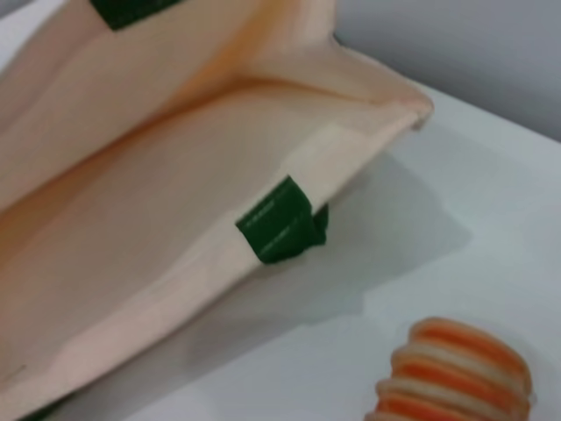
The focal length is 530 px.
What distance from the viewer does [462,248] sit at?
0.983 feet

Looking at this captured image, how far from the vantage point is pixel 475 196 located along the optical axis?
1.040 feet

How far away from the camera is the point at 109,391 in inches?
11.84

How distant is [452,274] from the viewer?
0.960 feet

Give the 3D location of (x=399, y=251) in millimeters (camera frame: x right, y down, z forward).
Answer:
(65, 23, 308)

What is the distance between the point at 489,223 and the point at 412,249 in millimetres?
46

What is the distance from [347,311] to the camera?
0.969 feet

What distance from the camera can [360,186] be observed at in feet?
1.120

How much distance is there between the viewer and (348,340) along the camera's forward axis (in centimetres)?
28.6

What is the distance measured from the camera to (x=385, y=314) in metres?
0.289

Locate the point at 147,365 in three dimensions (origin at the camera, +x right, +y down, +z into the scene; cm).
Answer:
(-7.9, 8.8, 30.5)

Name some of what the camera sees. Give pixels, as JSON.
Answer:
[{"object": "bread", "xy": [460, 373]}]
